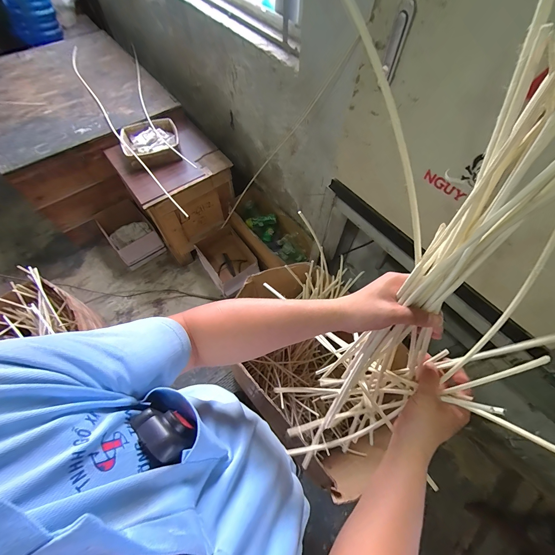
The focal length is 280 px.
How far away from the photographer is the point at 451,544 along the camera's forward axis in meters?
1.11

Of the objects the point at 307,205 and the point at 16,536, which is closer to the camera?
the point at 16,536

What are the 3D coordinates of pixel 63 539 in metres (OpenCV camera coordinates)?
(-0.102, 0.126, 0.132)

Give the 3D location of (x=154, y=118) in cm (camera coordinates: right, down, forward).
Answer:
(-64.3, -83.2, 143.8)

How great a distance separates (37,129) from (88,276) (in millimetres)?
802

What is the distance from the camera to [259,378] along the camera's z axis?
125.6 cm

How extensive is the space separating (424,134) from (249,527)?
612 mm

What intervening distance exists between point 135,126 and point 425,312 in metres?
1.61

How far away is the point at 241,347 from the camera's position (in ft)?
1.28

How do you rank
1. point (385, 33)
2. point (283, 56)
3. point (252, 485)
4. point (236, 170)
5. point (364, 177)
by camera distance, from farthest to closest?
point (236, 170) → point (283, 56) → point (364, 177) → point (385, 33) → point (252, 485)

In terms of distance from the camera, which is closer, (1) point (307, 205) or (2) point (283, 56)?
(2) point (283, 56)

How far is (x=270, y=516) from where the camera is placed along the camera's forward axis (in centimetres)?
30.3

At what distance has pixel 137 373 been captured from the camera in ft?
0.88

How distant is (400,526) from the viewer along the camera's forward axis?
313 millimetres

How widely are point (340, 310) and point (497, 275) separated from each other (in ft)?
1.23

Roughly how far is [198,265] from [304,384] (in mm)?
969

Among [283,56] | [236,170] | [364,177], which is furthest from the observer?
[236,170]

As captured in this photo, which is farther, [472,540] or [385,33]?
[472,540]

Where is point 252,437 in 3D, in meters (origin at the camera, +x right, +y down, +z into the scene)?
(-0.034, 0.221, 0.381)

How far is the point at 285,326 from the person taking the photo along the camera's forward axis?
0.39 metres

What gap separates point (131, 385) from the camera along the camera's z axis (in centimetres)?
26.1

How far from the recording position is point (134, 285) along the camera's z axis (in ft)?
5.40

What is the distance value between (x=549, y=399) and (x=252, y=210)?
138.7cm
